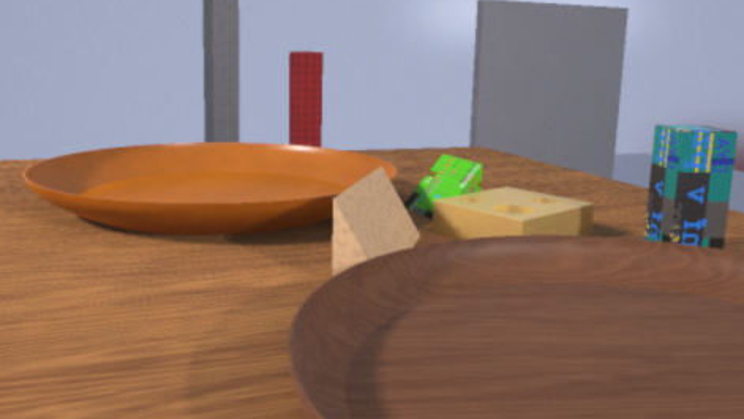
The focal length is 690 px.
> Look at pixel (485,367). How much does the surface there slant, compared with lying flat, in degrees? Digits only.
0
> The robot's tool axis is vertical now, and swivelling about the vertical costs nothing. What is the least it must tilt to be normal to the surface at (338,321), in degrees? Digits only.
38
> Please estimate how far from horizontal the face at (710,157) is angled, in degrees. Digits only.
90
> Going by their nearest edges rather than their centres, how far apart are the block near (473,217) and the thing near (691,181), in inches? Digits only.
1.4
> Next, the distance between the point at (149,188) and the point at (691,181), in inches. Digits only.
15.2
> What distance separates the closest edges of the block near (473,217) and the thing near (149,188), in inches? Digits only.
1.5
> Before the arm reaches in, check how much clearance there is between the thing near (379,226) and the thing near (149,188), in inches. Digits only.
0.3
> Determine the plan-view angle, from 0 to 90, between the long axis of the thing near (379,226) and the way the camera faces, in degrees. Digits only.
13
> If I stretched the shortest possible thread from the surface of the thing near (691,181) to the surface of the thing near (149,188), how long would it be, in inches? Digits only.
6.6
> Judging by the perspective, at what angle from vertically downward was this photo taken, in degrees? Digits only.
77
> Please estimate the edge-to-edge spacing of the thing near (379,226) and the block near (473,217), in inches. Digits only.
0.5
